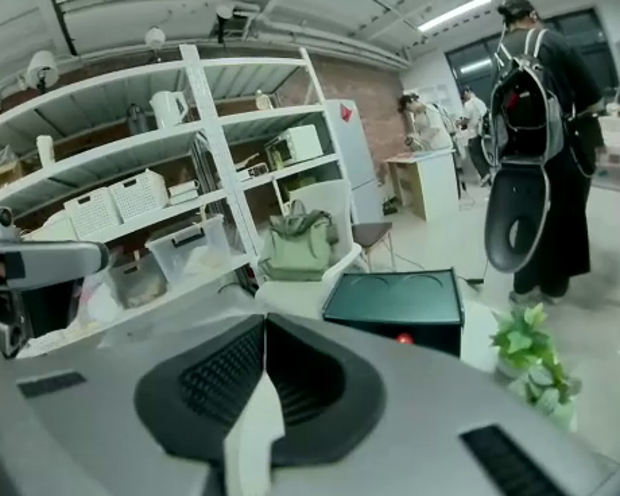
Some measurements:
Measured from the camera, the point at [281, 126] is 1.59 m away.
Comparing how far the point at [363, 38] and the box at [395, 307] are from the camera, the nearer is the box at [395, 307].
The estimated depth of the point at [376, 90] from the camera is 2.94 m.
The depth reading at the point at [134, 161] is 0.91 m.
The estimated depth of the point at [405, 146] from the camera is 3.55 m.
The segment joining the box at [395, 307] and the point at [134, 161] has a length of 1.52 m.
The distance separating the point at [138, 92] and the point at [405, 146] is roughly 4.16 m.
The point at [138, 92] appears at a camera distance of 0.73 m.
